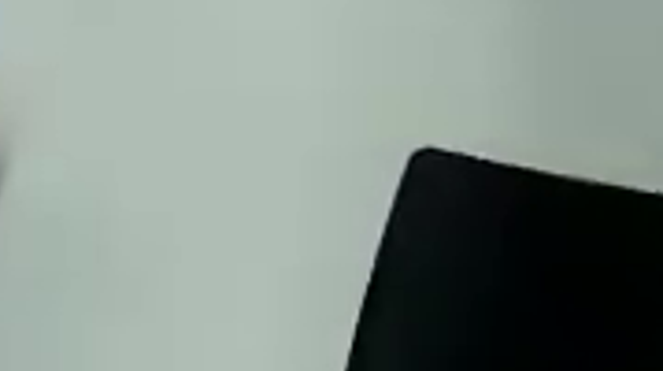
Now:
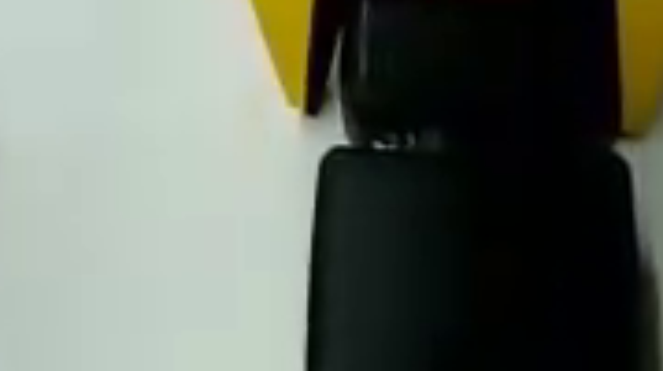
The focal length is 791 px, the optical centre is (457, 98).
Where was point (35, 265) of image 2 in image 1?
[49, 242]
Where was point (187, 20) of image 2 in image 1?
[223, 35]
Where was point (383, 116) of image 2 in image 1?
moved
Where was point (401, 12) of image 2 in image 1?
moved
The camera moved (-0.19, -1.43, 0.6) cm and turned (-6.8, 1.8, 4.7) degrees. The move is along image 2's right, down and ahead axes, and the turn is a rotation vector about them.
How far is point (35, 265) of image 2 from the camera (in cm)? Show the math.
Same point in image 1: (49, 242)
Lens distortion: too large to triangulate
Depth by eye ≈ 14.2 cm
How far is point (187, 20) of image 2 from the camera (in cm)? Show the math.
Same point in image 1: (223, 35)
Lens distortion: too large to triangulate
Depth by eye ≈ 17.7 cm
